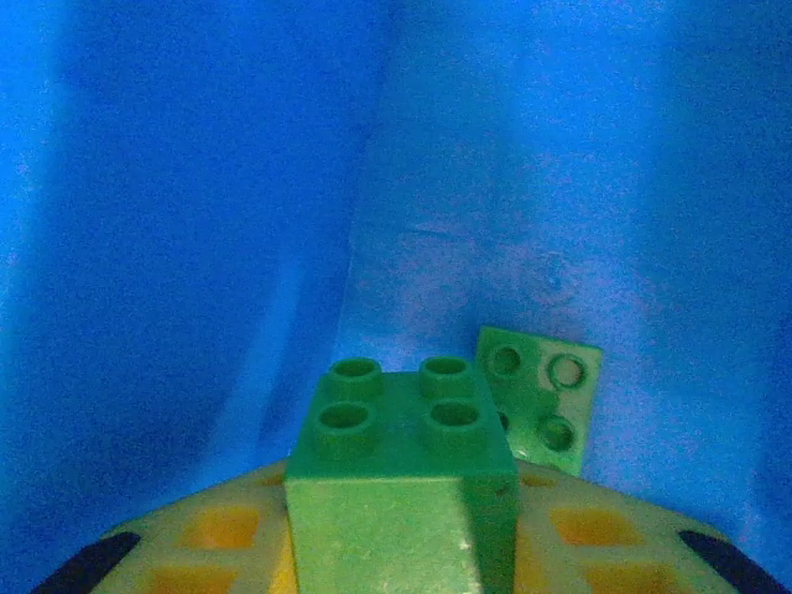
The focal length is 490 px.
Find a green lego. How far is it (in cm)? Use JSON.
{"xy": [402, 495], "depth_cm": 6.4}
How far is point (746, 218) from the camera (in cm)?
13.6
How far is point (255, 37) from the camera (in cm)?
8.3
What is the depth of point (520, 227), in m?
0.15
